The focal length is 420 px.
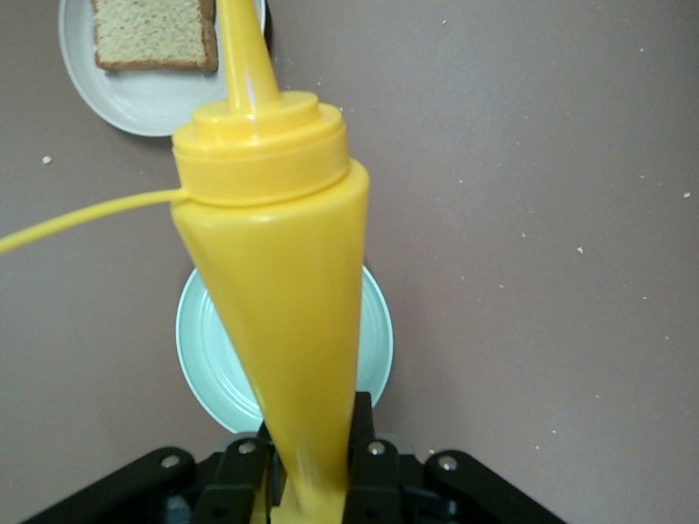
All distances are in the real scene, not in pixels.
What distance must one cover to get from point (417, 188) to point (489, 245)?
7.8 cm

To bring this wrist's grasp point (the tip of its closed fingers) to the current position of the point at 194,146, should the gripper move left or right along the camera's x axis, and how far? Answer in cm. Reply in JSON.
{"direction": "left", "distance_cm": 2.1}

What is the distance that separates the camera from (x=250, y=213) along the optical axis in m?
0.09

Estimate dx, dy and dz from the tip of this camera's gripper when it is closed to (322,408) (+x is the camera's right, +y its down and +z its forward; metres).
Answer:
(0.003, -0.019, -0.045)

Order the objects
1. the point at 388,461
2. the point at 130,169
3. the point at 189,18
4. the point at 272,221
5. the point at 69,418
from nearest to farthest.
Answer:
1. the point at 272,221
2. the point at 388,461
3. the point at 189,18
4. the point at 130,169
5. the point at 69,418

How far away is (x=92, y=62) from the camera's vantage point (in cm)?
39.8

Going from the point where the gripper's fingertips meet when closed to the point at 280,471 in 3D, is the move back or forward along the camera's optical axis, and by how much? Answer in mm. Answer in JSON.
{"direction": "back", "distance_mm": 33}

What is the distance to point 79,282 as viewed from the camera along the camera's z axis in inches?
16.94

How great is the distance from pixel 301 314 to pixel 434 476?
0.05m

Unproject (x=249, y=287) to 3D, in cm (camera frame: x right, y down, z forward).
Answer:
(-2.3, 0.5, 9.4)

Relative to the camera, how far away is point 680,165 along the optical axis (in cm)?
32.9

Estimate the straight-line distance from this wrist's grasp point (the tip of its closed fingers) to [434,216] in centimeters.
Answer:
23.9

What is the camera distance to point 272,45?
38.0 cm

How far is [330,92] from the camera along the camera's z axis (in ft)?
1.23

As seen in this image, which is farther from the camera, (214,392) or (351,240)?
(214,392)

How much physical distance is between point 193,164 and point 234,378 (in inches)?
13.60

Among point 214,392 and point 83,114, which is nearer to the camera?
point 214,392

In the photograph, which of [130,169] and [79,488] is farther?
[79,488]

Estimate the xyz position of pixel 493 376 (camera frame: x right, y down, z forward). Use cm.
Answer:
(12.1, 9.7, 36.3)

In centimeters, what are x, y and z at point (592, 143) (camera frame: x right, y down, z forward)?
(19.4, -9.7, 33.9)

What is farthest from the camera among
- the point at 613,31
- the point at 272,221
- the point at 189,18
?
the point at 189,18

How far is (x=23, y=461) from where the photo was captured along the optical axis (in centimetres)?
45.6

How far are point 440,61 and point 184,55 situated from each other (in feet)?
0.74

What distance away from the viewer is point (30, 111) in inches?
16.85

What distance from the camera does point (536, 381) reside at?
0.36 m

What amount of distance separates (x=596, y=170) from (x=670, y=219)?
68 millimetres

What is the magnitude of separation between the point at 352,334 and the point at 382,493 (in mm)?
39
